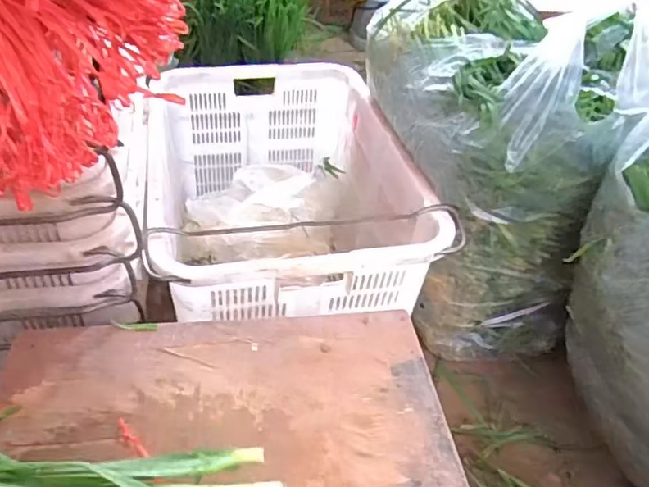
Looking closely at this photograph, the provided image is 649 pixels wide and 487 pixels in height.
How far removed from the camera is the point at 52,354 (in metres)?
0.633

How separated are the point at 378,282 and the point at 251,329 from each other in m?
0.273

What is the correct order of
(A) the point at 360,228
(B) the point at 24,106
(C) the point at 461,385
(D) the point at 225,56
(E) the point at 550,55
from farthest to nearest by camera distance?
1. (D) the point at 225,56
2. (A) the point at 360,228
3. (C) the point at 461,385
4. (E) the point at 550,55
5. (B) the point at 24,106

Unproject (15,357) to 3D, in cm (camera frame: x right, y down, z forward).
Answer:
(-36.0, 13.4, 61.9)

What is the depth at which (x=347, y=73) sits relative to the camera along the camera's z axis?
52.76 inches

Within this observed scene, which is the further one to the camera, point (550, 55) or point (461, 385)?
point (461, 385)

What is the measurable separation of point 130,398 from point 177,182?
0.867m

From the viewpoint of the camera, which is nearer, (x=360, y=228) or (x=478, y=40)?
(x=478, y=40)

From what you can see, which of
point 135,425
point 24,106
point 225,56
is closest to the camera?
point 24,106

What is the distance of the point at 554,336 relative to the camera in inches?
43.24

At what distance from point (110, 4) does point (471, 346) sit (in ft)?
3.173

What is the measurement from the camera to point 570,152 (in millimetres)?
842

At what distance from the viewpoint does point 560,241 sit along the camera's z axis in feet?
3.027

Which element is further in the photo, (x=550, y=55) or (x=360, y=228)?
(x=360, y=228)

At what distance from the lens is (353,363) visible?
0.673 m

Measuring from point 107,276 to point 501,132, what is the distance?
0.618 meters

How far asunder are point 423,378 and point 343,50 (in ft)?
7.701

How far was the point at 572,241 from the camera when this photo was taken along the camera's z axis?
2.992 feet

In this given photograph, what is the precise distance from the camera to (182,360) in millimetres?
653

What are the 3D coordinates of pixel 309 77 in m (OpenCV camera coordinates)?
(-0.039, -0.418, 1.392)

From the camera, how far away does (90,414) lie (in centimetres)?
58.8

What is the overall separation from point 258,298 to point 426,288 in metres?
0.352

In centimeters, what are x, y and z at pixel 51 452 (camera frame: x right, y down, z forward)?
(-28.3, 21.7, 55.2)
